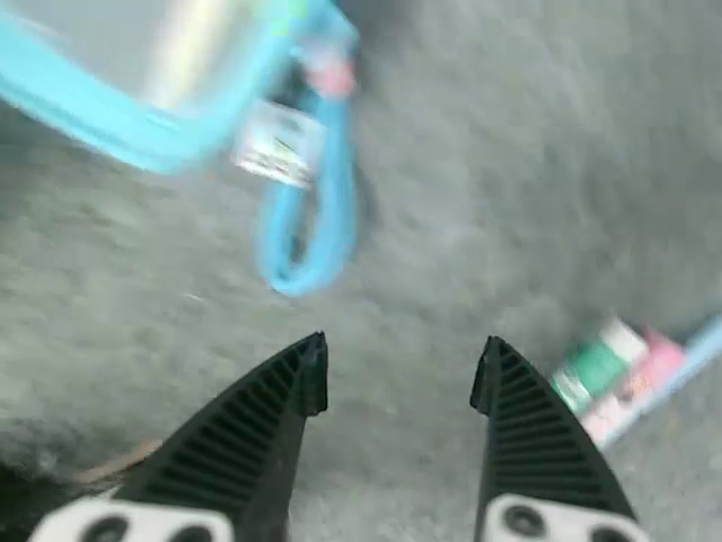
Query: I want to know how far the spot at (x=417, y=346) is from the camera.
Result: The spot at (x=417, y=346) sits about 25.4 cm away.
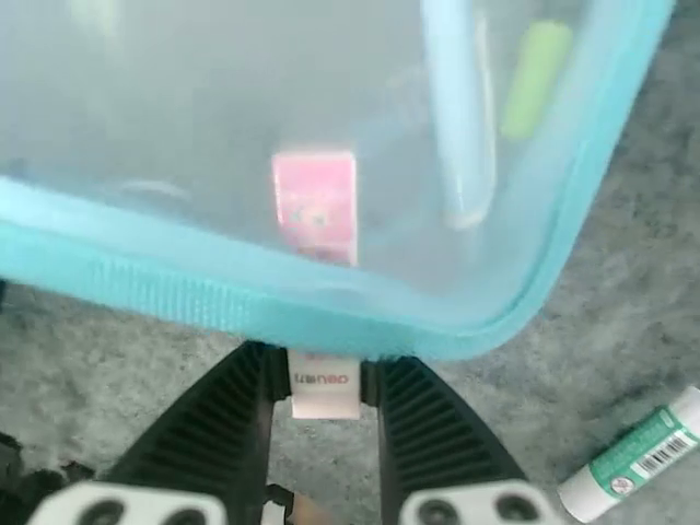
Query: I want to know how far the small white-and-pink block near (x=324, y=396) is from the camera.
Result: The small white-and-pink block near (x=324, y=396) sits about 12.2 cm away.
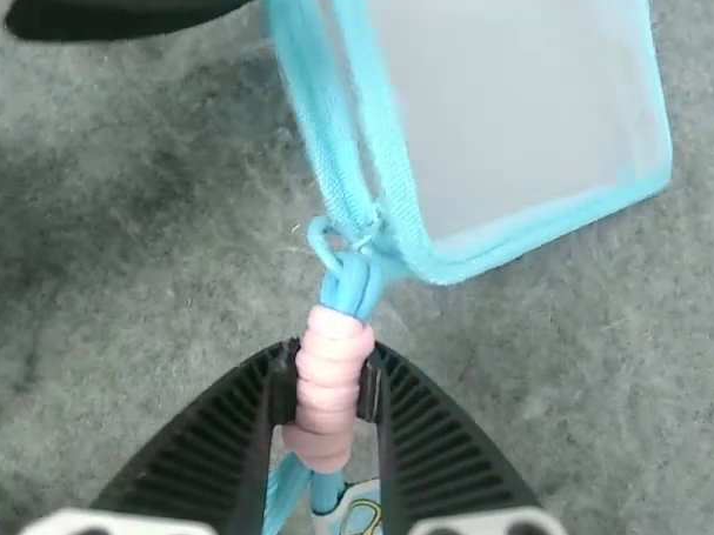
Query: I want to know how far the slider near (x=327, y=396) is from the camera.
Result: The slider near (x=327, y=396) sits about 12.4 cm away.
